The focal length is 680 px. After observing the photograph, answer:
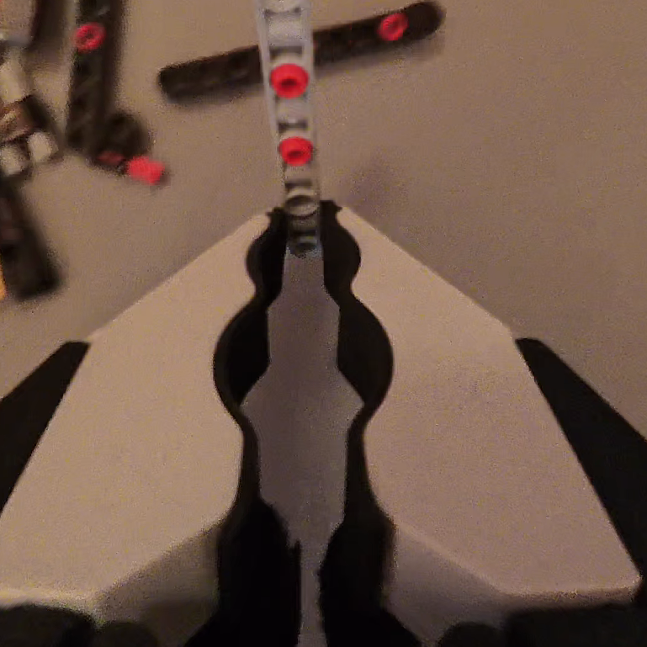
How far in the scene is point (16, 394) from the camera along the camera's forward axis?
86 millimetres

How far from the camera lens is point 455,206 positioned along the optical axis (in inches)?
7.17

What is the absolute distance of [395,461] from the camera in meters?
0.079

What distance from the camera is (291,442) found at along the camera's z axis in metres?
0.186

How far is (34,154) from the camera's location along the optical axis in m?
0.156

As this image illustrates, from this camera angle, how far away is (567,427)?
8.4cm

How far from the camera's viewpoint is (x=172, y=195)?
17.0cm
